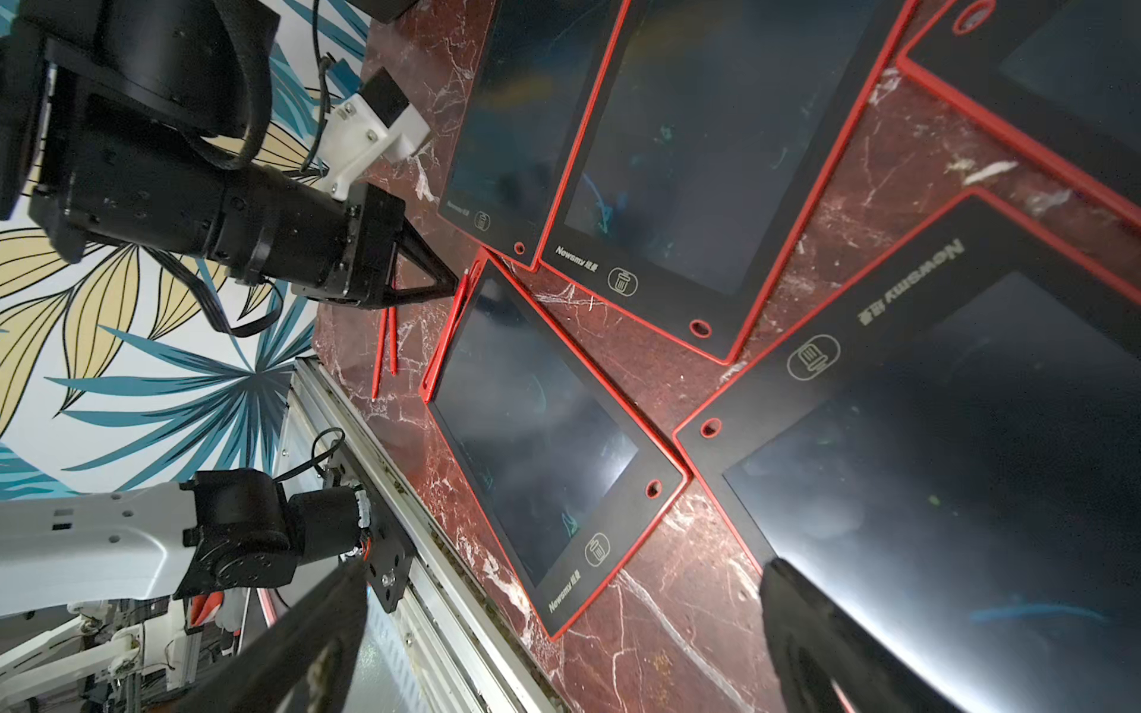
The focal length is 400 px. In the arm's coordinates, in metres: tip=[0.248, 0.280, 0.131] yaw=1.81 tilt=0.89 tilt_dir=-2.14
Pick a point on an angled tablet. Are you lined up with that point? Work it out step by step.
Angled tablet: pixel (576, 479)
Where the gripper would land if lowered vertically: (729, 496)
Error right in the image ≈ -0.091 m
Error up in the image ≈ -0.002 m
Image right, in the arm's axes = (cos(yaw), sin(yaw)) = (cos(1.81), sin(1.81)) = (-0.237, 0.972)
Image up, in the arm's axes = (-sin(yaw), cos(yaw)) = (-0.972, -0.237)
Move = error right × image right + error up × image up = -0.091 × (-0.237, 0.972) + (-0.002) × (-0.972, -0.237) = (0.024, -0.088) m
Goal = tip + move = (0.248, 0.280) + (0.024, -0.088) = (0.272, 0.192) m
Distance to move = √(0.024² + (-0.088)²) = 0.091 m
Lined up (within 0.02 m)? 0.091 ≥ 0.02, so no
